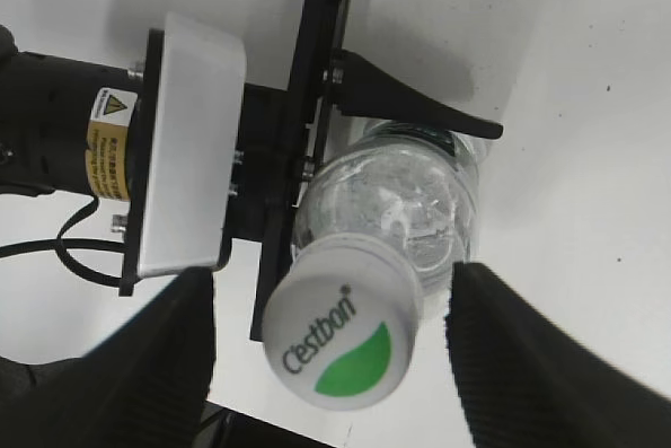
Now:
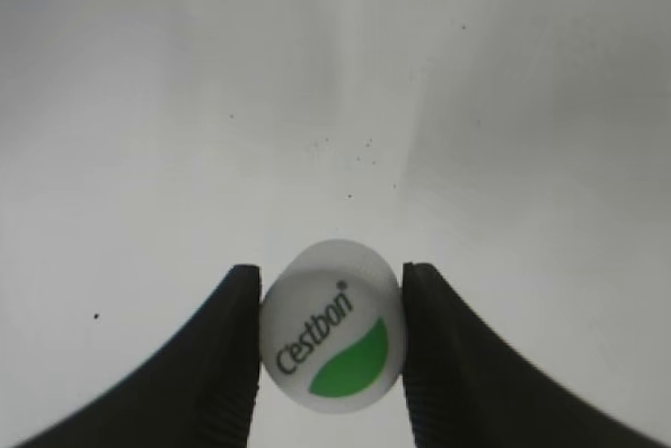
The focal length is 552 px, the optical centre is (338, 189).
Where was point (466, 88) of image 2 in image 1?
out of view
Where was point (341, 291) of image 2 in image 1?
moved
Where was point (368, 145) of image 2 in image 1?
out of view
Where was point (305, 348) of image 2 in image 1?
moved
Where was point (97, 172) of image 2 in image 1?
[627, 210]
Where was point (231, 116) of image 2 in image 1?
out of view
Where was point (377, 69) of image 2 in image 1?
out of view
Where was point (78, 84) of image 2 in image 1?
[636, 156]
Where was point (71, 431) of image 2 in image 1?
on the gripper
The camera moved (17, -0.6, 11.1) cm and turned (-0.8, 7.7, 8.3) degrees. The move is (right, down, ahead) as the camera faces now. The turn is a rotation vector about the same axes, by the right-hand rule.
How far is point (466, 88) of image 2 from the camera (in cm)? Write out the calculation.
Same point in image 1: out of view, so can't triangulate
Depth by eye ≈ 14.9 cm
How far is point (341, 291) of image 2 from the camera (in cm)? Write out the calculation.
Same point in image 1: it moved, so can't triangulate
Depth by eye ≈ 10.4 cm
